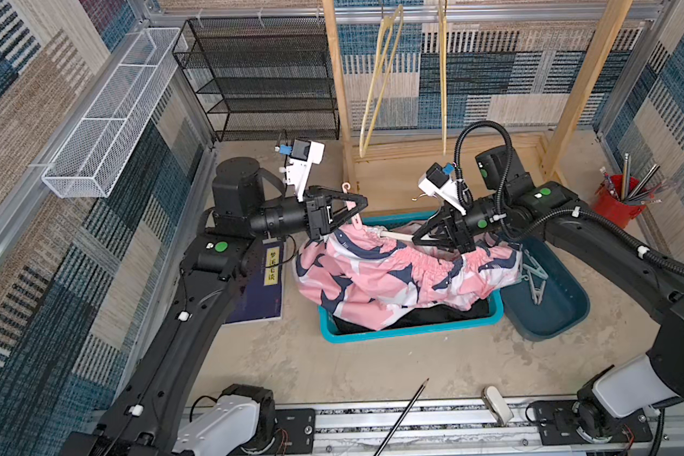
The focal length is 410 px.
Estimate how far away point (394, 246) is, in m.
0.74
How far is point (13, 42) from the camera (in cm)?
62.1
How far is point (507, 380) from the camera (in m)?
0.81
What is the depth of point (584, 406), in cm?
66.8
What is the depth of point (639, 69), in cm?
107.8
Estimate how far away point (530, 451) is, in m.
0.74
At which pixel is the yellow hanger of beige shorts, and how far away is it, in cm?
(380, 79), 113.5 cm
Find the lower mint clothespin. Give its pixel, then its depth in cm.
(534, 266), 94.1 cm
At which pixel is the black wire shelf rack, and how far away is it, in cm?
(256, 78), 111.6 cm
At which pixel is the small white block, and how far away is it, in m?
(498, 407), 0.752 m
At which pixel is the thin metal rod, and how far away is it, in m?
(418, 395), 0.790 m
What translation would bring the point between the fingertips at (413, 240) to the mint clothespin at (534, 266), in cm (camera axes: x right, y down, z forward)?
28.7, 9.4, 20.5
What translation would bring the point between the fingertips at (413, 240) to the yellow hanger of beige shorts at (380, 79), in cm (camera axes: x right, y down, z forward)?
-7.1, -37.8, 40.0
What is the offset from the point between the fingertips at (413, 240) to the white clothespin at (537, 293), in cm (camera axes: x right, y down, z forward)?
28.0, 14.3, 16.3
